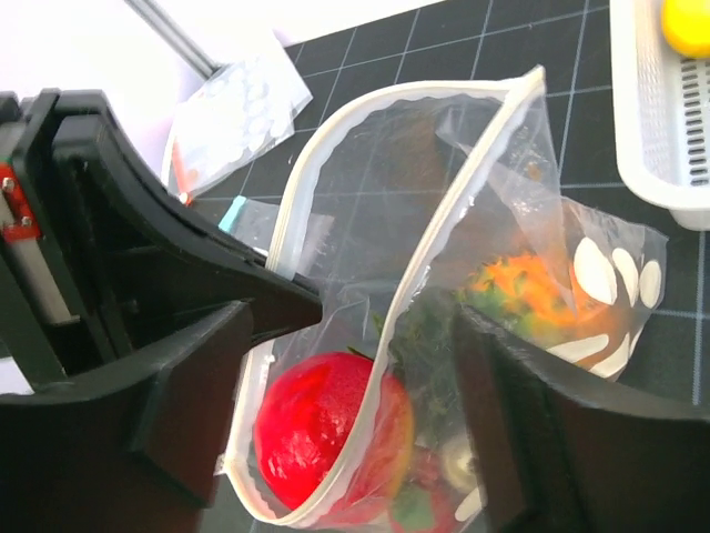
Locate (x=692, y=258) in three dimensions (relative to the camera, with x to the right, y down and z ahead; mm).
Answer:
(243, -6, 310)

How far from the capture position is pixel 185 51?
2.679 ft

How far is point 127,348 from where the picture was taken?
144 mm

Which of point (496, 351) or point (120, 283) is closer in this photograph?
point (496, 351)

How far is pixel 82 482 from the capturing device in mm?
62

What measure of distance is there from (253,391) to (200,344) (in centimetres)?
11.4

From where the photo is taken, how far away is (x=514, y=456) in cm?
9.8

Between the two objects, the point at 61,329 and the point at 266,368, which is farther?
the point at 266,368

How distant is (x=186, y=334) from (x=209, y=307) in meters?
0.058

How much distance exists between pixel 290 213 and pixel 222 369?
0.259 feet

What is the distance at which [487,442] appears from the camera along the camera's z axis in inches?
4.44

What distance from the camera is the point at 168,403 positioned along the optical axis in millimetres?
86

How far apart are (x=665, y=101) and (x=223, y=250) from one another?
38.0 centimetres

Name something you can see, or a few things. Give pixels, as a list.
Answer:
- zipper (310,153)

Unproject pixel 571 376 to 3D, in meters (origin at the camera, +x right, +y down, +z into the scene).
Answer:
(0.044, 0.023, 0.088)

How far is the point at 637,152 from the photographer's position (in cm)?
25.7

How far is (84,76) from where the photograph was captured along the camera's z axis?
692 millimetres

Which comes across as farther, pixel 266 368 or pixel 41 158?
pixel 266 368
